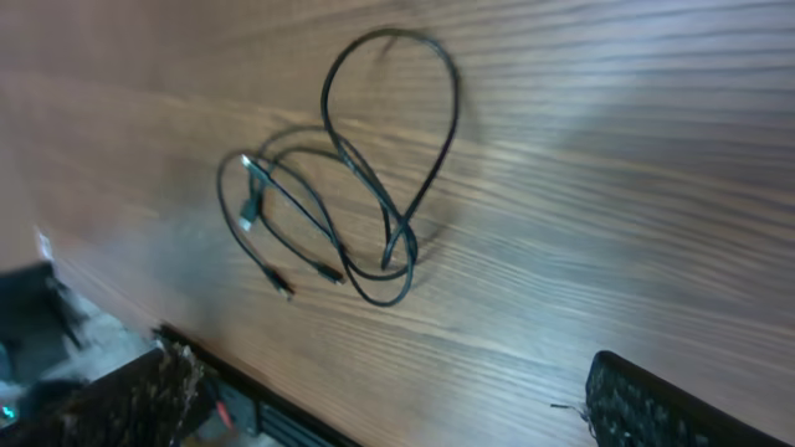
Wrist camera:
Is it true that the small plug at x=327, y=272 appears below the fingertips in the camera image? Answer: No.
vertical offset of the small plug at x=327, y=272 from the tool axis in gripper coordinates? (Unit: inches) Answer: 5.8 in down.
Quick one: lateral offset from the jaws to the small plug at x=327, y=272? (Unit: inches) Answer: 2.8 in left.
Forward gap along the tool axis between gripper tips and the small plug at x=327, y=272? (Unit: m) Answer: 0.280 m.
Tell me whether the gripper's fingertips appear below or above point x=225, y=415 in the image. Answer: Above.
